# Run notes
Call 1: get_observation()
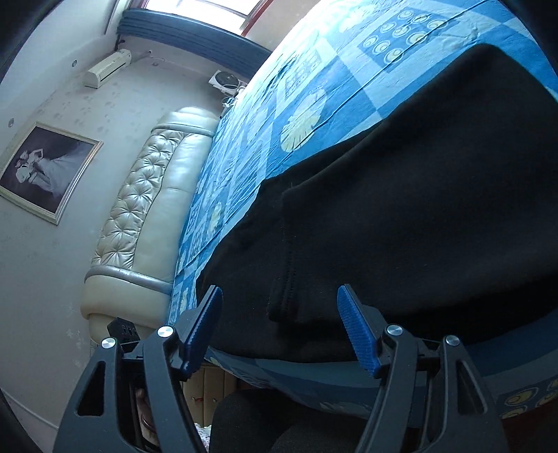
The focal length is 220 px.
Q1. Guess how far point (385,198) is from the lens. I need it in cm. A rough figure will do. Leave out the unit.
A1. 12

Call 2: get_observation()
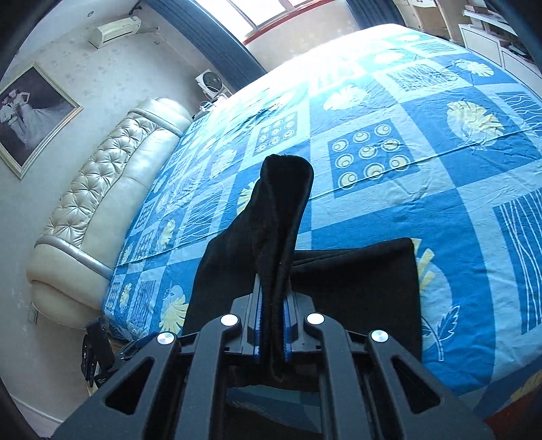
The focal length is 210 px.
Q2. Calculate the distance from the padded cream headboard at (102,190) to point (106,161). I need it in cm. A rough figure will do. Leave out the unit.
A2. 23

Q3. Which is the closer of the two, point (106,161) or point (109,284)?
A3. point (109,284)

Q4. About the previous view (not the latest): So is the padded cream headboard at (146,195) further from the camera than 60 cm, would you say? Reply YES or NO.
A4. YES.

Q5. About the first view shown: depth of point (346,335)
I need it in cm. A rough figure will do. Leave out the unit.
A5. 13

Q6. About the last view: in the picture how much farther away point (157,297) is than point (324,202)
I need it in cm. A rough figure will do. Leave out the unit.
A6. 16

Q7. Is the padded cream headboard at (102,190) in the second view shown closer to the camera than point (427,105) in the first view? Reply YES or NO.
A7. NO.

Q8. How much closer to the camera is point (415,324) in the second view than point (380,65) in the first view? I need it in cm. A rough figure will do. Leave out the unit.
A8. 4

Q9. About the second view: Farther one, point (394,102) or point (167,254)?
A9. point (167,254)

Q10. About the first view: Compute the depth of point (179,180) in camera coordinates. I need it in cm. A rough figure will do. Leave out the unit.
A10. 128

